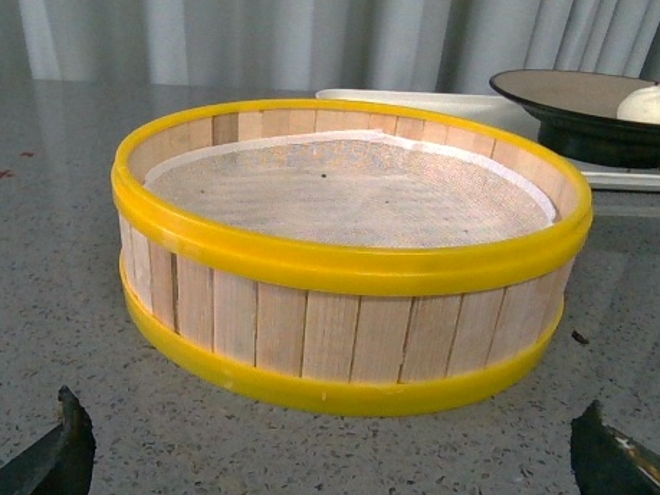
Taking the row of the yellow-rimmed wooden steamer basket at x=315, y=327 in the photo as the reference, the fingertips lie below it.
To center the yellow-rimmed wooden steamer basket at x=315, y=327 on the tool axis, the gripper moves 0.5 cm right and 3.2 cm down.
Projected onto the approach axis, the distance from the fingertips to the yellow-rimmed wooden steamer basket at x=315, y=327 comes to 9.0 cm.
